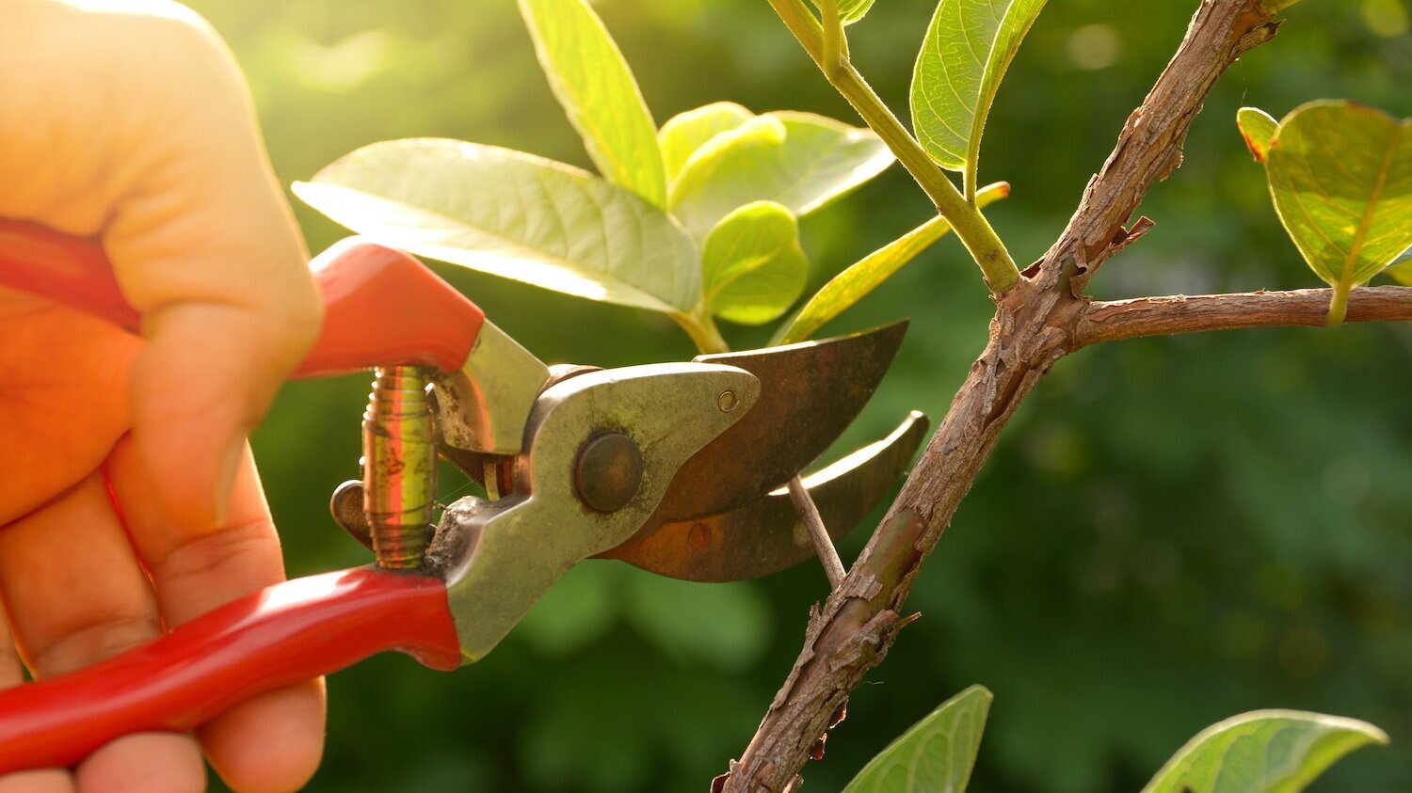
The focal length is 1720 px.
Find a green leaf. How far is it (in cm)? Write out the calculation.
Location: (511, 220)
Edge pixels: (296, 183), (697, 268)
Apparent span = sqrt((697 - 296)^2 + (268 - 183)^2) = 410 px
Actual span ≈ 7.3 cm
Depth = focal length * actual span / apparent span = 1720 * 7.3 / 410 = 30.6 cm
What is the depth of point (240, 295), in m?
0.24
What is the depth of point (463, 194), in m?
0.30
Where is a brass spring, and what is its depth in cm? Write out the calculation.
Location: (398, 467)
Edge pixels: (398, 367), (400, 567)
Apparent span = sqrt((400 - 398)^2 + (567 - 367)^2) = 200 px
Actual span ≈ 3.3 cm
Depth = focal length * actual span / apparent span = 1720 * 3.3 / 200 = 28.4 cm
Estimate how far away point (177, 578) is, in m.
0.33
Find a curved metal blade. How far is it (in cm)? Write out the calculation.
Location: (776, 518)
Edge pixels: (606, 558), (925, 436)
Apparent span = sqrt((925 - 606)^2 + (558 - 436)^2) = 342 px
Actual span ≈ 6.5 cm
Depth = focal length * actual span / apparent span = 1720 * 6.5 / 342 = 32.7 cm
